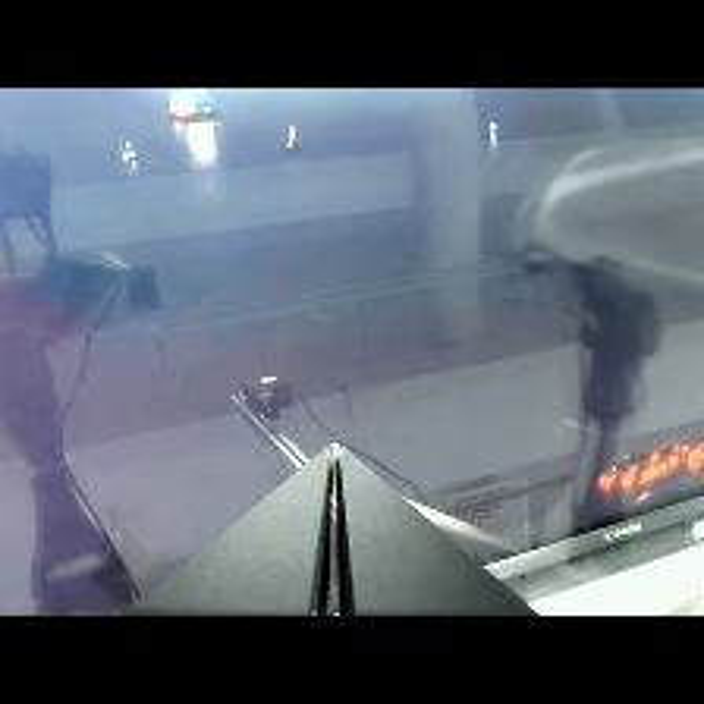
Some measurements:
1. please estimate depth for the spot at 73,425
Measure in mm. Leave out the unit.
341
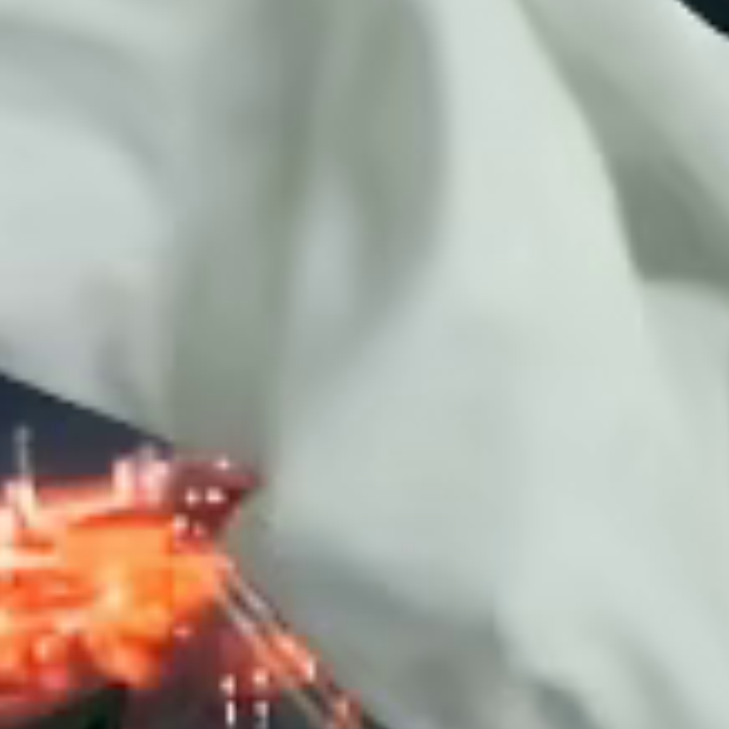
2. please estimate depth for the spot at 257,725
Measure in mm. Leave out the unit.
299
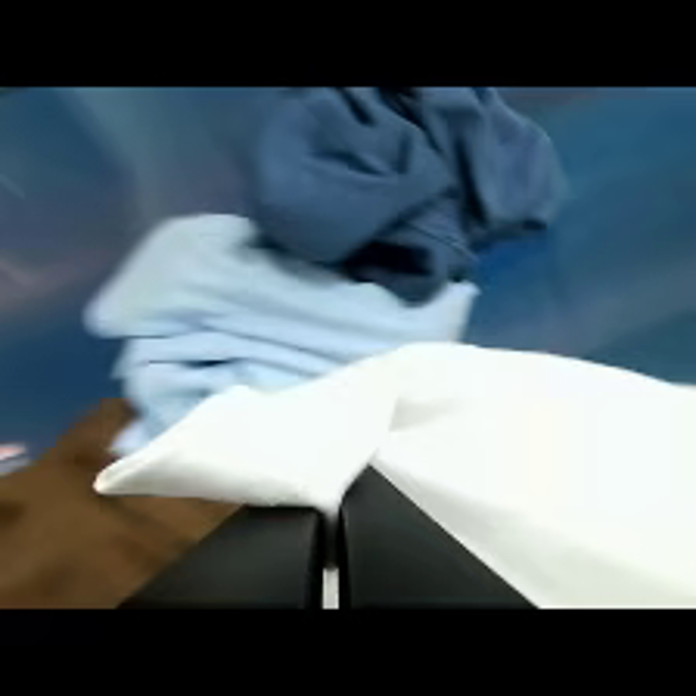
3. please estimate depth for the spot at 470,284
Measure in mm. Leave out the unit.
512
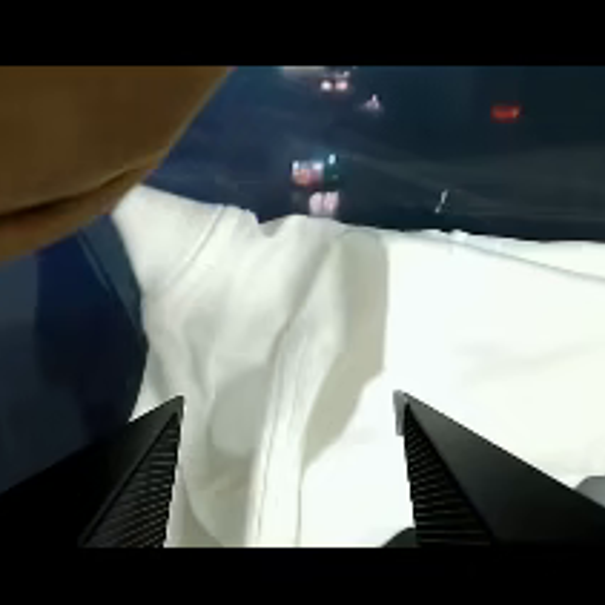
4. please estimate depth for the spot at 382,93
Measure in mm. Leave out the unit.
222
